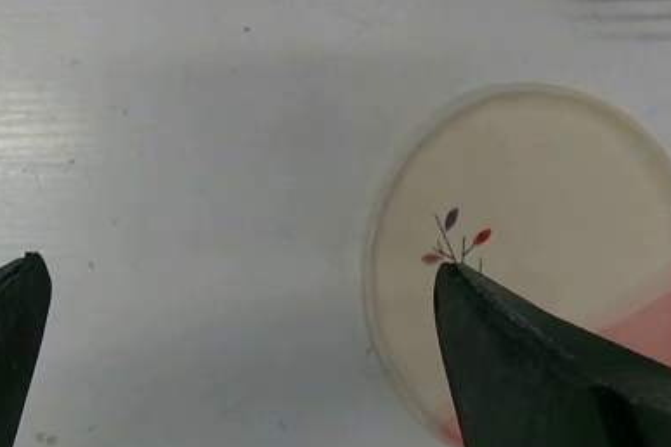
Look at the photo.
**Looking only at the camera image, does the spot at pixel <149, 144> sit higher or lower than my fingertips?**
In the camera image, the spot at pixel <149, 144> appears higher than the fingertips.

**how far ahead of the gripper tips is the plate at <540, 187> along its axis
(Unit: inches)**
Looks like 6.6 inches.

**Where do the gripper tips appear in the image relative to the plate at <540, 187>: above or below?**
The gripper tips appear below the plate at <540, 187> in the image.

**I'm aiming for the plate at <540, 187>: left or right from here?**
Hmm, right.

